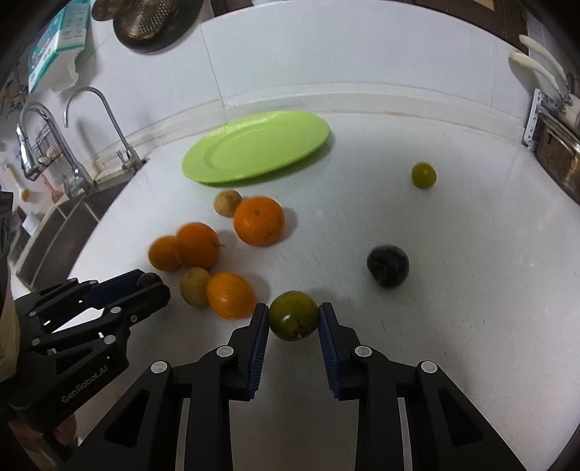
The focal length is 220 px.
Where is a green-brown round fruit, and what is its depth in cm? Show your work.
Location: (294, 315)
Opposite edges: (283, 292), (303, 338)
Size in pixels = √((303 - 283)² + (338 - 292)²) = 50 px
True size ≈ 2.6 cm
Distance from the camera = focal length · true size / size in pixels = 220 · 2.6 / 50 = 11.4 cm
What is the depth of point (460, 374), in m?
0.10
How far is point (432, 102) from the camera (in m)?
0.30
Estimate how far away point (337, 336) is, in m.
0.09
